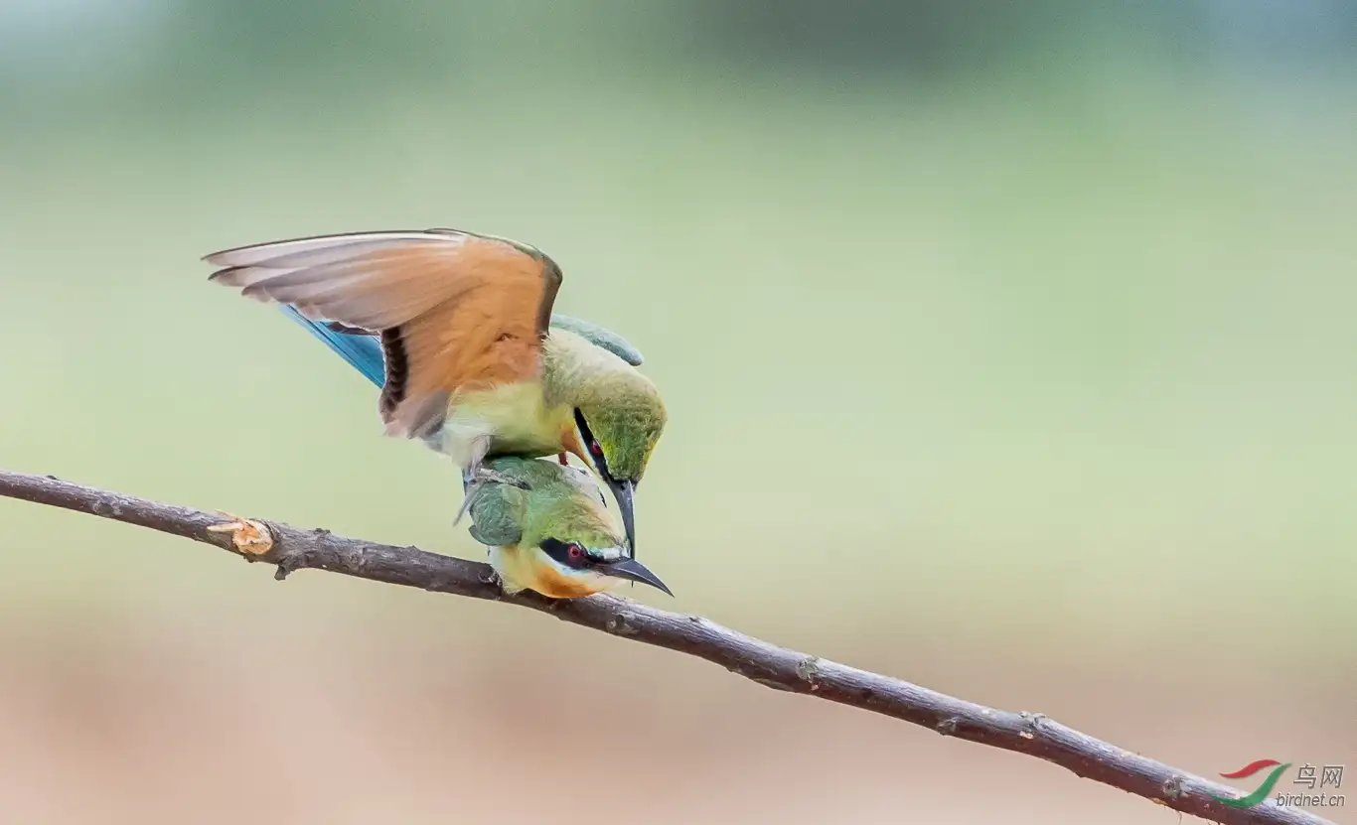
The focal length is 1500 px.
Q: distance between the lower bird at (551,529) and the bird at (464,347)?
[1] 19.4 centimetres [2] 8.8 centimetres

2

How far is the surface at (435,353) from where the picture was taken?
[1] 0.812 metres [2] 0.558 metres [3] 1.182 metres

2

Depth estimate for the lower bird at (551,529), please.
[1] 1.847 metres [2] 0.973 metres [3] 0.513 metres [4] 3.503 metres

3

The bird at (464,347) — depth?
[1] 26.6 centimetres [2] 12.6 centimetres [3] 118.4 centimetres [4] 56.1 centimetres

4

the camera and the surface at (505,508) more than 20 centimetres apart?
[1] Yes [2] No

1

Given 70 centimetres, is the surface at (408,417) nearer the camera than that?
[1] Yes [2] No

1

